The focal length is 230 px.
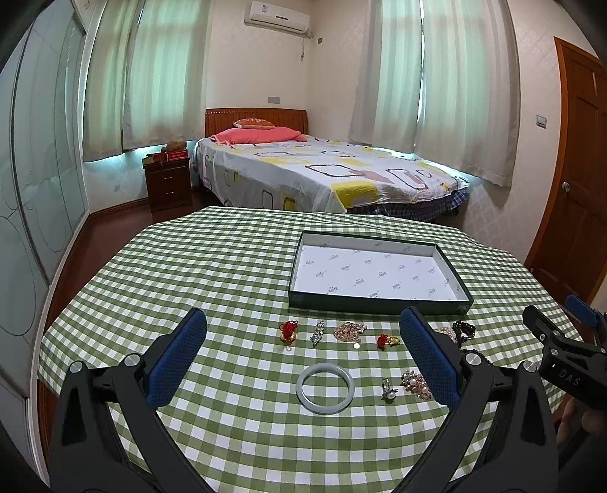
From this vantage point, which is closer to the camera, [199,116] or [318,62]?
[199,116]

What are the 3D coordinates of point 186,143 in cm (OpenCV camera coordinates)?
(-115.6, -100.8, 195.2)

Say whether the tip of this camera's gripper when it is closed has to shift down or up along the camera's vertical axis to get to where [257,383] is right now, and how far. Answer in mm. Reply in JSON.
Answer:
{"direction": "down", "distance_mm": 133}

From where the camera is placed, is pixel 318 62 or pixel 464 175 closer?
pixel 464 175

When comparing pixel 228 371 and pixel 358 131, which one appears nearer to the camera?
pixel 228 371

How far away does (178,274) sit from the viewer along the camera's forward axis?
41.6cm

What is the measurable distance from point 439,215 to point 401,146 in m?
0.82

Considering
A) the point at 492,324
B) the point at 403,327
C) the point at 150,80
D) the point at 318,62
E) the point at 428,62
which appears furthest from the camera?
the point at 318,62

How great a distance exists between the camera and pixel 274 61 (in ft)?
7.38

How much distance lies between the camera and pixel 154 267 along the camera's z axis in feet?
1.40

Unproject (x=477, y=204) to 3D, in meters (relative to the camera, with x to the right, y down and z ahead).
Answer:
(1.392, -0.327, 1.478)

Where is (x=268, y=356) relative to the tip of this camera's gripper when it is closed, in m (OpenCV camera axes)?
(-0.046, 0.113, 0.152)

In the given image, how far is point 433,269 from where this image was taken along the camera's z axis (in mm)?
475

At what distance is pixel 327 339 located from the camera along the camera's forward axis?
0.31m

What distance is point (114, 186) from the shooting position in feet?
5.96

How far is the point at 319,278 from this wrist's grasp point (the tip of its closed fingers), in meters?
0.31

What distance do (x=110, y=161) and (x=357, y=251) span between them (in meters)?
2.56

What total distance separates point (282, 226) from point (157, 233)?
1.164 feet

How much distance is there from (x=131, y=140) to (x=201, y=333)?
2482 millimetres

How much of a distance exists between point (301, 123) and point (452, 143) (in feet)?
6.61

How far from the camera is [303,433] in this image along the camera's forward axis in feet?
0.62

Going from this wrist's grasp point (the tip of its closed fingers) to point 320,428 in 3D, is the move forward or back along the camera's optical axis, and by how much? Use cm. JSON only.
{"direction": "forward", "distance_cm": 6.4}

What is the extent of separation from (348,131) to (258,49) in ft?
5.05

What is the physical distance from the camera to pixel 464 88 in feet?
3.83

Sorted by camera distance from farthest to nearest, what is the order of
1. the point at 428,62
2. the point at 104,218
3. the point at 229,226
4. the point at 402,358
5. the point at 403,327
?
the point at 104,218 > the point at 428,62 > the point at 229,226 > the point at 402,358 > the point at 403,327

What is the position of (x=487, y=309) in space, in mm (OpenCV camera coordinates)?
(375, 132, 354)

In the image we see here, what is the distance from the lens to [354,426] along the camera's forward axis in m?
0.20
